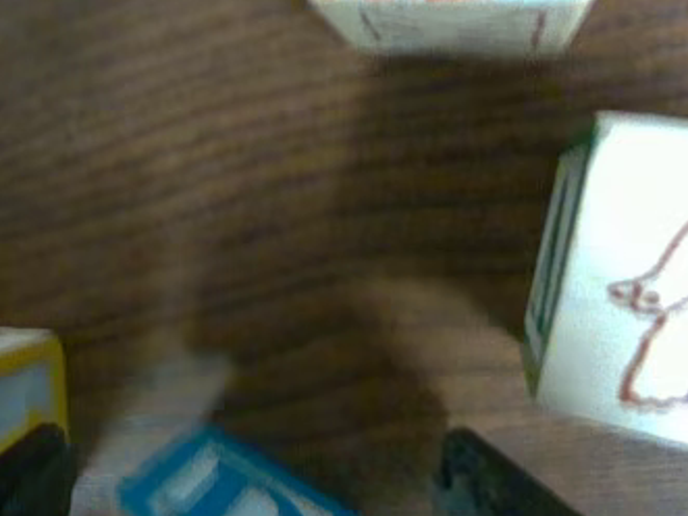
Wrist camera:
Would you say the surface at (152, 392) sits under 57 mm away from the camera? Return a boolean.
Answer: False
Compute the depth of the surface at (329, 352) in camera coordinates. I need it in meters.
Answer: Approximately 0.108 m.
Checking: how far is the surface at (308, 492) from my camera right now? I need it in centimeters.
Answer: Approximately 10.8 cm.
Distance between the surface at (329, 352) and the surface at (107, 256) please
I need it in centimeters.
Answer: Approximately 4.2 cm.
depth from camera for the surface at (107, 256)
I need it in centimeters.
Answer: Approximately 11.5 cm.
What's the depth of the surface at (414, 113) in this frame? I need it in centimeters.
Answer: Approximately 10.3 cm.
